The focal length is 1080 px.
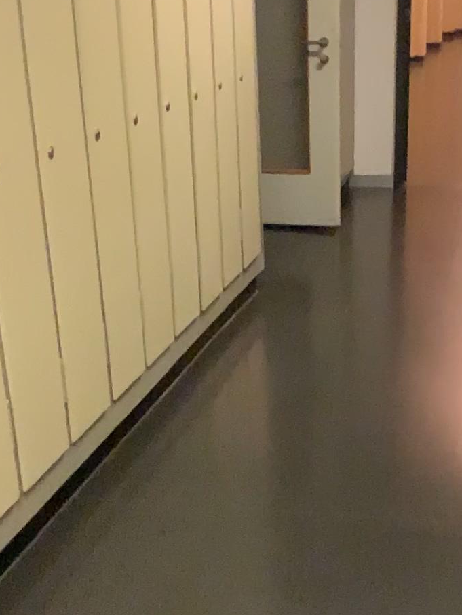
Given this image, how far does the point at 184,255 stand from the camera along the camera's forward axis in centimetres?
390

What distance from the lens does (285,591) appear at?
8.34ft

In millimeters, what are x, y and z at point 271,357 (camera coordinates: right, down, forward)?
(151, 192, 4104)

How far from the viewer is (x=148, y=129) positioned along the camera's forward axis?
3.48 m

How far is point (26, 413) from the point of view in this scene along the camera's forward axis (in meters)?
2.74

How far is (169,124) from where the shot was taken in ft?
12.1

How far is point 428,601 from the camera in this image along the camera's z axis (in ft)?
8.10

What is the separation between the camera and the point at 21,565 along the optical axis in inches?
107

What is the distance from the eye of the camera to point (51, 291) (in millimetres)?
2857

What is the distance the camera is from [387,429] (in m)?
3.43
